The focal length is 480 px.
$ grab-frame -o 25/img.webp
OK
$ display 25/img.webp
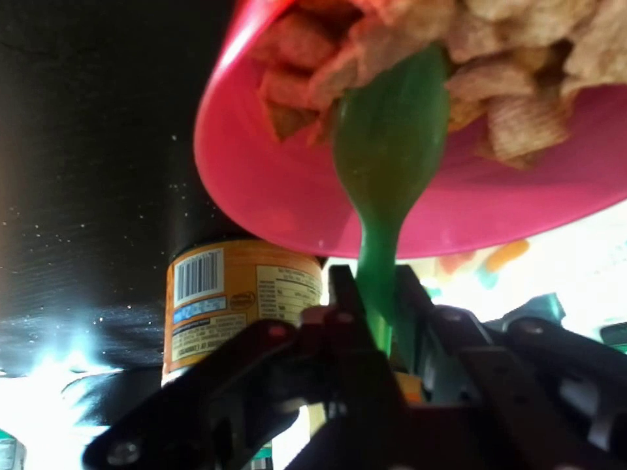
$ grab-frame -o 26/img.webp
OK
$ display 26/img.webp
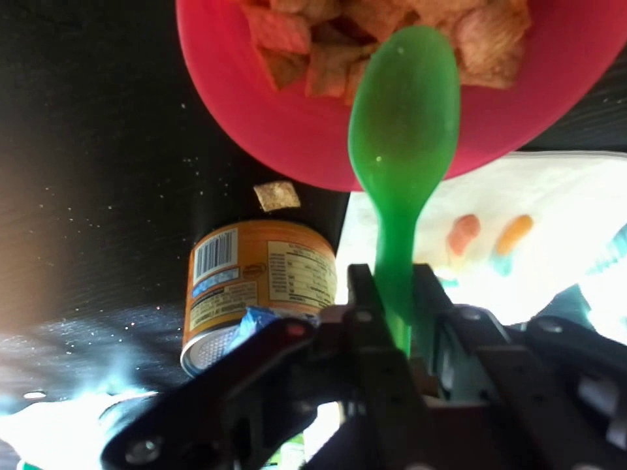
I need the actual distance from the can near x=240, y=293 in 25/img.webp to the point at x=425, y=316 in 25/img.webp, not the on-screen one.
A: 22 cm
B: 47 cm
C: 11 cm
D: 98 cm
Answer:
C
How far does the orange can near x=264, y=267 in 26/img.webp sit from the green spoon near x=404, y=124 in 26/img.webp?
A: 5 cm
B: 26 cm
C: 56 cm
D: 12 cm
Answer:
D
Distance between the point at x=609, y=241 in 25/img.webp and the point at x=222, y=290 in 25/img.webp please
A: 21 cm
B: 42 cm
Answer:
A
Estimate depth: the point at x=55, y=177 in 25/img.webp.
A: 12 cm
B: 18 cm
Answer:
B
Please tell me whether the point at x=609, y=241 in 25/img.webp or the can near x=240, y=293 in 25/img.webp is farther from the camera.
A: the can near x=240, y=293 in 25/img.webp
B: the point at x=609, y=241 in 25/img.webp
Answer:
B
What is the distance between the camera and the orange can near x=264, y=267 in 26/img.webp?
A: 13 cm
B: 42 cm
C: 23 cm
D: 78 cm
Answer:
C
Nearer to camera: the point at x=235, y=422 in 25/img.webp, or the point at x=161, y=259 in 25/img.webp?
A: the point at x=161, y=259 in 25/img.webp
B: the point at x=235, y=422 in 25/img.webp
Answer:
B
